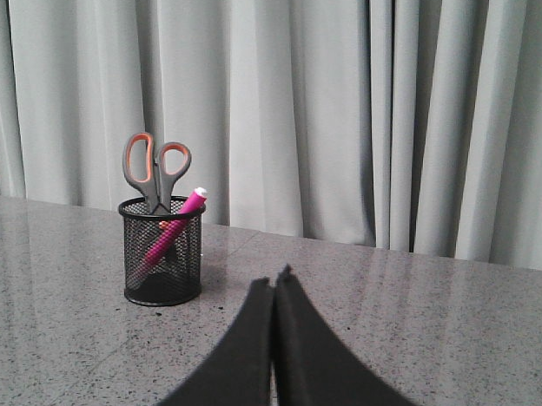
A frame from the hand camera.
Question: Need to know if the surface at 333,114 is further from the camera than the surface at 16,70. True or false?
Answer: false

Question: Give the depth of the surface at 0,272 relative to the camera. [cm] No need to be exact. Say it as you would aloud.
Answer: fifty-one centimetres

Question: How far would I have to move to get from the surface at 275,180 to the surface at 333,114 in a straight line, in cm? No need to be exact. Say it as you would aloud.
Answer: fourteen centimetres

